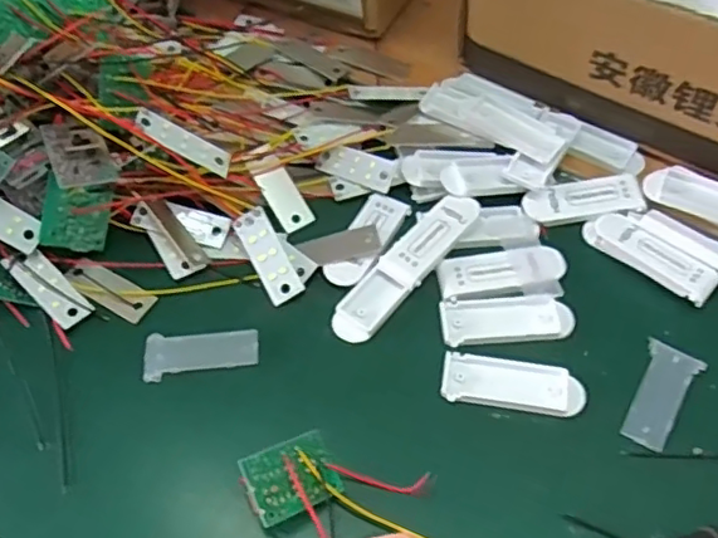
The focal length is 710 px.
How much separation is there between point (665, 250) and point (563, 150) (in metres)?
0.069

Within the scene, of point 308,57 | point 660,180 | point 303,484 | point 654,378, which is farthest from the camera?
point 308,57

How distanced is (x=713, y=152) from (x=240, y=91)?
0.239m

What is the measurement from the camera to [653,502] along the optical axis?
0.273 m

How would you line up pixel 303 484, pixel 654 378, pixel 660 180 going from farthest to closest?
pixel 660 180
pixel 654 378
pixel 303 484

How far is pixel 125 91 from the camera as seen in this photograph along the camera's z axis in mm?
339

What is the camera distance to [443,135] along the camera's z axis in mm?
370

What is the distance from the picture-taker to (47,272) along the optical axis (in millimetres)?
327

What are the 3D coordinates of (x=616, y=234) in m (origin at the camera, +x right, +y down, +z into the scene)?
(0.120, -0.016, 0.332)

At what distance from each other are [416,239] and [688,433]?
140 millimetres

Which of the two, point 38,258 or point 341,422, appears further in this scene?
point 38,258

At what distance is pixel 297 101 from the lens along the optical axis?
37.8 cm

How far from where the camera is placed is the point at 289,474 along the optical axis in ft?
0.878

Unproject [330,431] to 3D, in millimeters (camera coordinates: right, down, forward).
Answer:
(-12, 66, 289)

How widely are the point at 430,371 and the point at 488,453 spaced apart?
4.1cm

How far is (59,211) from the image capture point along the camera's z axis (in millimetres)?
327

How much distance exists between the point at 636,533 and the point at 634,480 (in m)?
0.021

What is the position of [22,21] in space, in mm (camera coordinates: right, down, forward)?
(-159, -117, 337)

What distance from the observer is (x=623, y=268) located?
329 mm

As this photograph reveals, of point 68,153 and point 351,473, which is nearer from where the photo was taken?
point 351,473

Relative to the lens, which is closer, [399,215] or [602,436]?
[602,436]

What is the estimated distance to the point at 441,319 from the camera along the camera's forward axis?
316 mm
